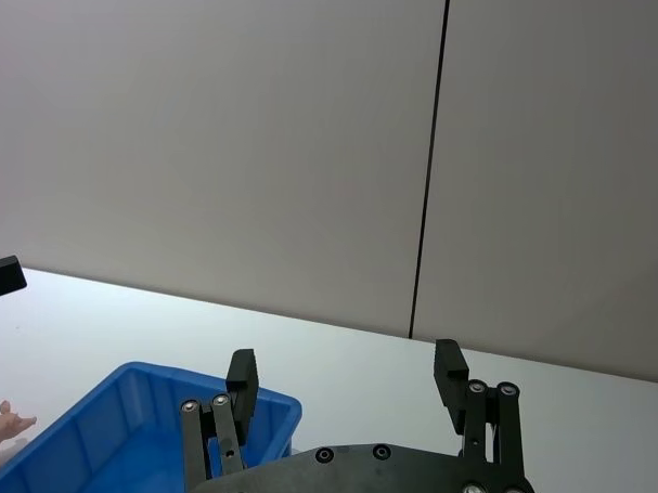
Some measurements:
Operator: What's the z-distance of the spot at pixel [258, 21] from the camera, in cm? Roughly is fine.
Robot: The camera is 48 centimetres from the spot at pixel [258, 21].
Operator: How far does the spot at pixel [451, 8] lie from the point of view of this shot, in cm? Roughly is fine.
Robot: 42 centimetres, roughly.
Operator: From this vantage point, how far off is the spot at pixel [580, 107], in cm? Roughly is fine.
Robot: Around 42 centimetres.
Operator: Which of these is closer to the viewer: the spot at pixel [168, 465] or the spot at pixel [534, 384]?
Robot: the spot at pixel [168, 465]
